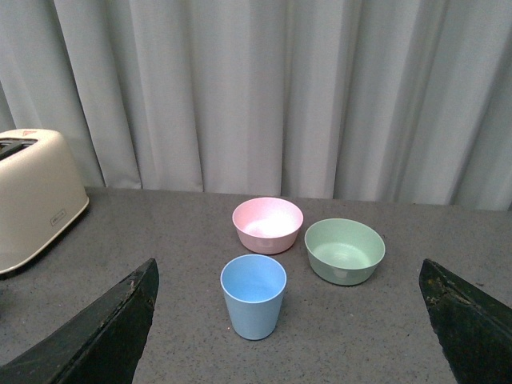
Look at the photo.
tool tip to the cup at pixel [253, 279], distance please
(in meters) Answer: around 0.33 m
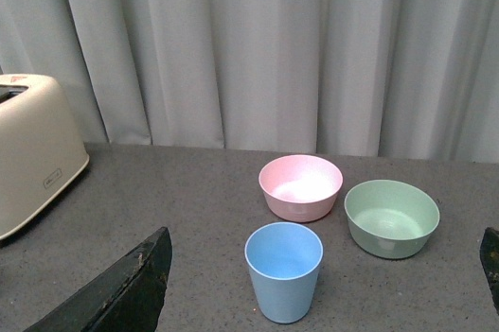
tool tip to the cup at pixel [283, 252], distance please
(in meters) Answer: around 0.33 m
